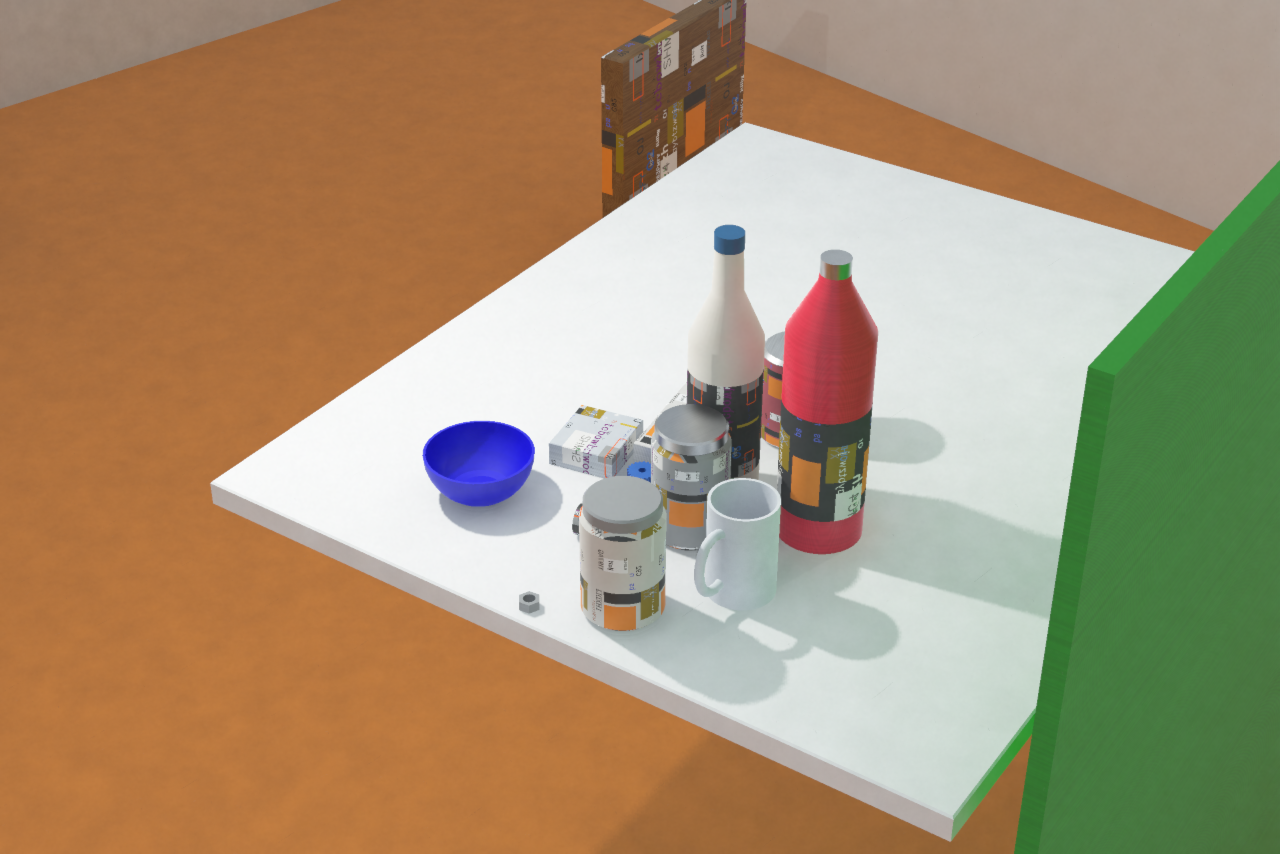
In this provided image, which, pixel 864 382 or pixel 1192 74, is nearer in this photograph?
pixel 864 382

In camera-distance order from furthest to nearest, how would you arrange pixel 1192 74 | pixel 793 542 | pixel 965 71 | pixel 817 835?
pixel 965 71
pixel 1192 74
pixel 817 835
pixel 793 542

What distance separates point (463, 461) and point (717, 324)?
331mm

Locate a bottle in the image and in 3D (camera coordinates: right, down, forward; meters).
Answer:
[729, 353], at (0.087, -0.071, 1.926)

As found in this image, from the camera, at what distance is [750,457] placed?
78.99 inches

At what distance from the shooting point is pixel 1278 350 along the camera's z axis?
1772 millimetres

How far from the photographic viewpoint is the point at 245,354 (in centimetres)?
401.5

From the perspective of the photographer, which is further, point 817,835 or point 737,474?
point 817,835

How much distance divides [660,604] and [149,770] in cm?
142.5

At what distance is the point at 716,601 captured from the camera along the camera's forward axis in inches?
74.93

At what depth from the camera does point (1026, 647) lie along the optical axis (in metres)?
1.85

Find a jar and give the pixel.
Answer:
(689, 468)

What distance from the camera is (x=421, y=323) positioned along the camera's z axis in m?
4.12

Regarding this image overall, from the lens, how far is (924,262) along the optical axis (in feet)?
8.07

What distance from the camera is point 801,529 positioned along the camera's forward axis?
6.429ft

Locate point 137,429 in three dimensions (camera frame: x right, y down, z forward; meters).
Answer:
(-0.958, 0.005, 3.789)

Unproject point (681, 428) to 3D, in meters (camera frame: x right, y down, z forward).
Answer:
(0.040, 0.001, 1.922)

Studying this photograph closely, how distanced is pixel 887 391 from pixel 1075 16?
8.424 ft

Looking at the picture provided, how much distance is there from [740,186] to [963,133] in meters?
2.38
